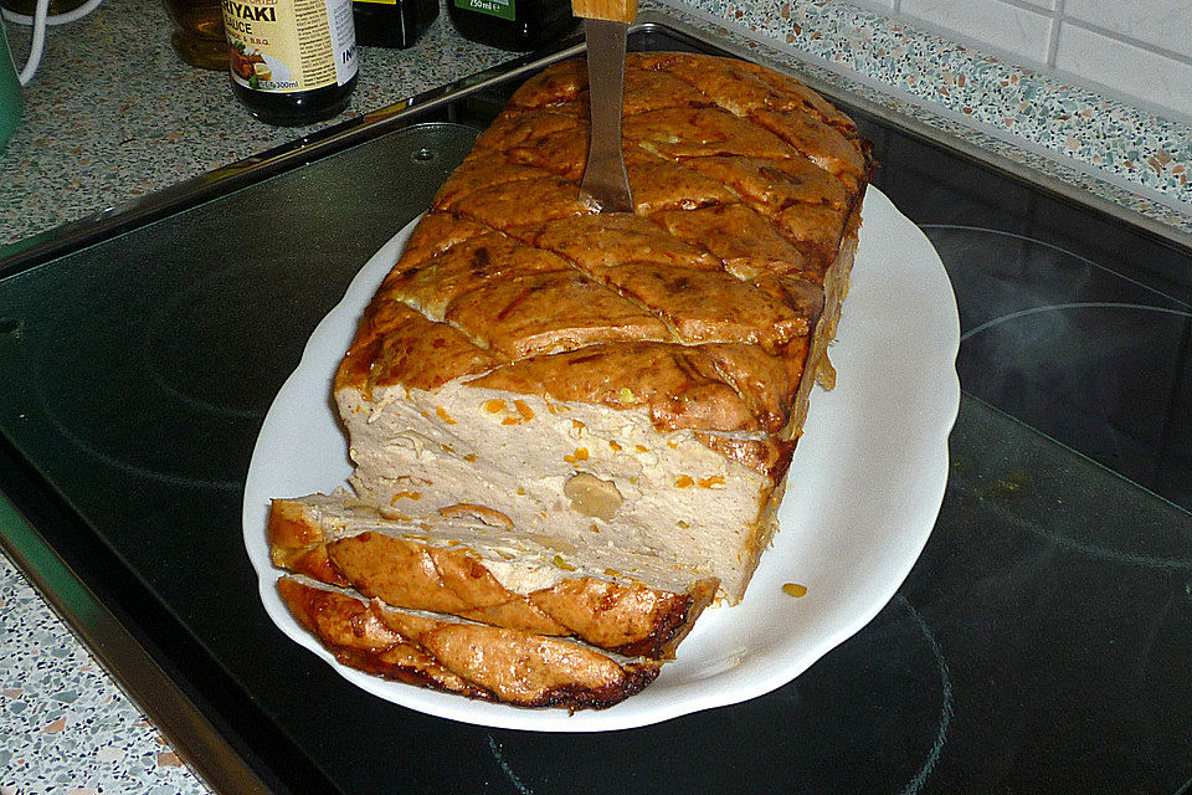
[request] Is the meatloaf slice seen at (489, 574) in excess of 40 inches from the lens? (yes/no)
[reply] no
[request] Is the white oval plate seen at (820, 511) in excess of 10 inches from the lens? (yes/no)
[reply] yes
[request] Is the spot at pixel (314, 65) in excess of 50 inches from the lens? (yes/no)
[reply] no
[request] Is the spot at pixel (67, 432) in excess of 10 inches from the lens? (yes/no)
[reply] yes
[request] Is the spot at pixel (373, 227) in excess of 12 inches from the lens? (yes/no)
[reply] yes
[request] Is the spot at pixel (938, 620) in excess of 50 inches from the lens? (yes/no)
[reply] no
